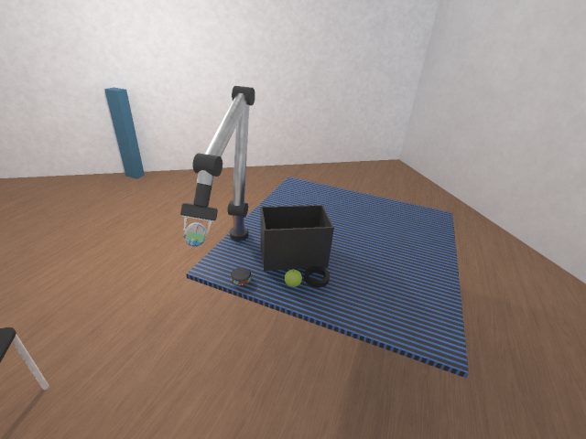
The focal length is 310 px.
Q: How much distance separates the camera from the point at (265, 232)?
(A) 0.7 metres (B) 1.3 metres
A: B
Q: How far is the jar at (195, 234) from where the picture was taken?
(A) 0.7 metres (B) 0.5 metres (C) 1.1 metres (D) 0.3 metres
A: C
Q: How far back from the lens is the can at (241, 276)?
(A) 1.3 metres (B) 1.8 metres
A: A
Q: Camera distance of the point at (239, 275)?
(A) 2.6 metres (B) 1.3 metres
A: B
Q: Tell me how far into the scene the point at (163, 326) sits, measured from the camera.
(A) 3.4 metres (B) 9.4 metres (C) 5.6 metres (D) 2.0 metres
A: D
